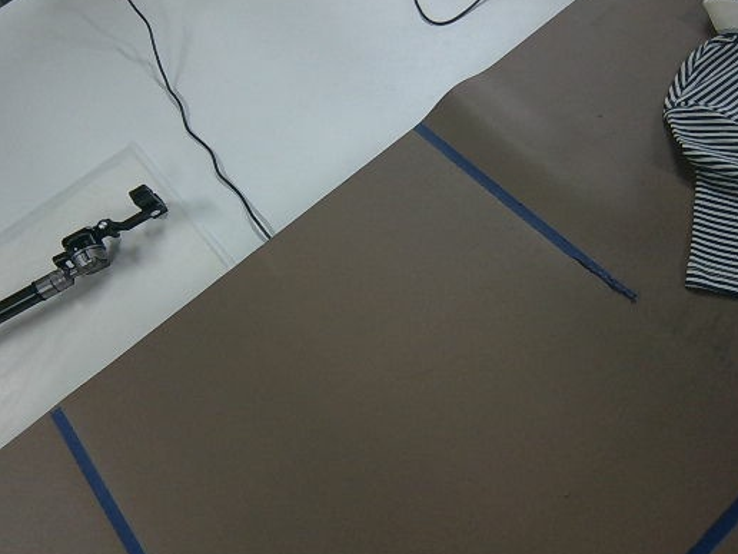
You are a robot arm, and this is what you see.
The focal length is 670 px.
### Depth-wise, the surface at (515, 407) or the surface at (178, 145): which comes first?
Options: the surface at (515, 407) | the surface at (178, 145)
the surface at (515, 407)

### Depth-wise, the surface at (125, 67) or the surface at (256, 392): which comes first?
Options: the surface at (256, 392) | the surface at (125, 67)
the surface at (256, 392)

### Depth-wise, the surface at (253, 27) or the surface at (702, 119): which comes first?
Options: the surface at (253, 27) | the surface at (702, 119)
the surface at (702, 119)

